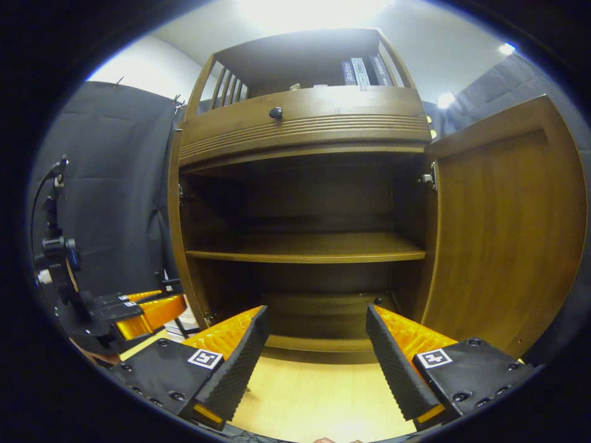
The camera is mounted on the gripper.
Pixel (x=310, y=235) vs pixel (x=283, y=278), which is nearer the lens?
=> Pixel (x=310, y=235)
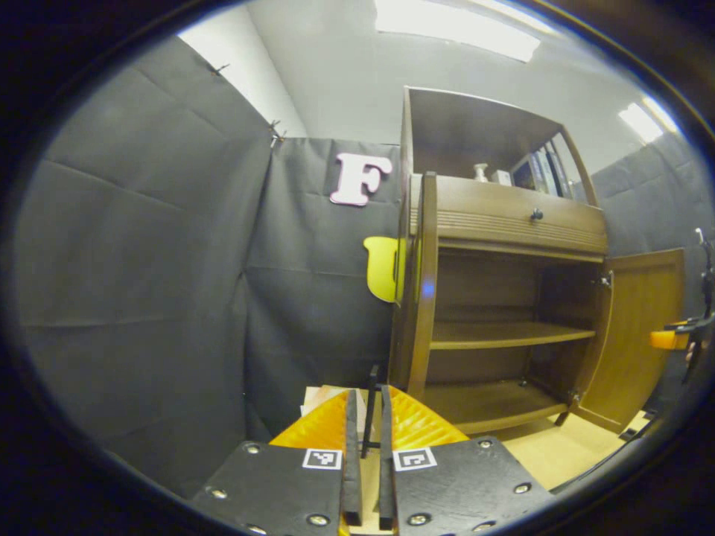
Pixel (x=506, y=117) vs pixel (x=396, y=204), which is nearer the lens?
=> Pixel (x=506, y=117)
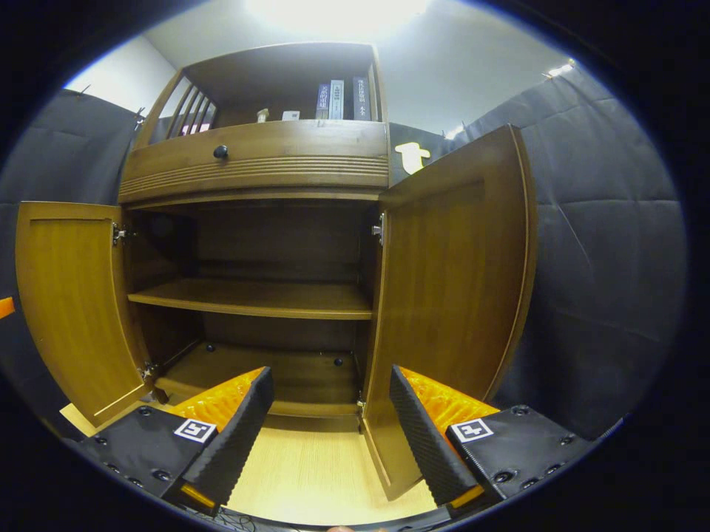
Pixel (x=430, y=390) vs pixel (x=342, y=308), which is nearer the lens?
=> Pixel (x=430, y=390)
